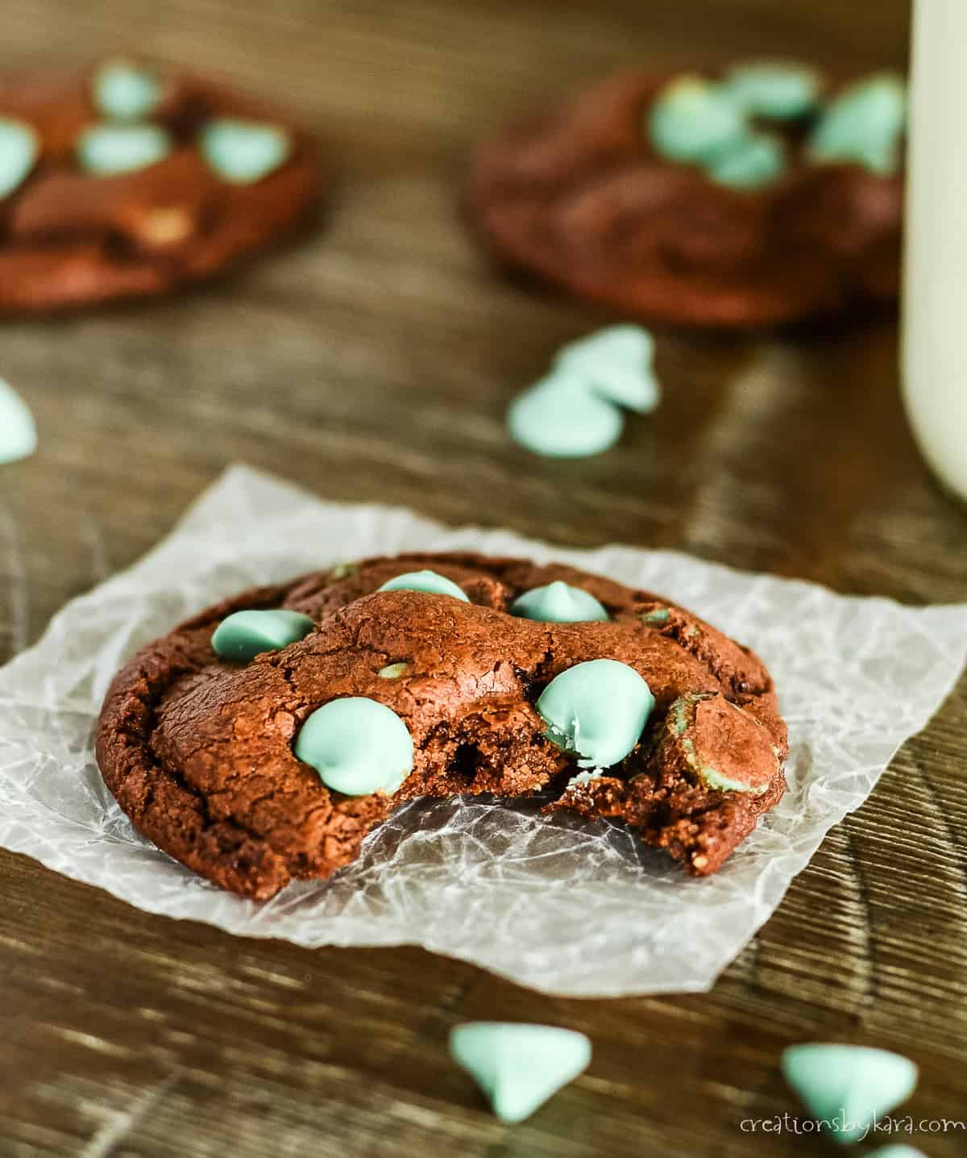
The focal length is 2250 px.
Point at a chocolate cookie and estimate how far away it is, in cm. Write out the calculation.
Pixel: (435, 717)
Opposite edges: (97, 731), (773, 698)
Size in pixels = sqrt((773 - 97)^2 + (731 - 698)^2) = 677 px
Physical size ≈ 7.3 cm
Depth = focal length * physical size / size in pixels = 2250 * 7.3 / 677 = 24.3 cm
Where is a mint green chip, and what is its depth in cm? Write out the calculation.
Pixel: (518, 1062)
Opposite edges: (451, 1055), (587, 1067)
Size in pixels = sqrt((587 - 451)^2 + (1067 - 1055)^2) = 137 px
Physical size ≈ 1.3 cm
Depth = focal length * physical size / size in pixels = 2250 * 1.3 / 137 = 21.4 cm
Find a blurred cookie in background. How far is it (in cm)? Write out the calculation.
Pixel: (707, 196)
Opposite edges: (467, 203), (901, 189)
Size in pixels = sqrt((901 - 467)^2 + (203 - 189)^2) = 434 px
Physical size ≈ 6.9 cm
Depth = focal length * physical size / size in pixels = 2250 * 6.9 / 434 = 35.8 cm
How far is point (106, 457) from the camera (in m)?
0.317
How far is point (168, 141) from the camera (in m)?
0.378
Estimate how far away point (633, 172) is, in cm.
36.0
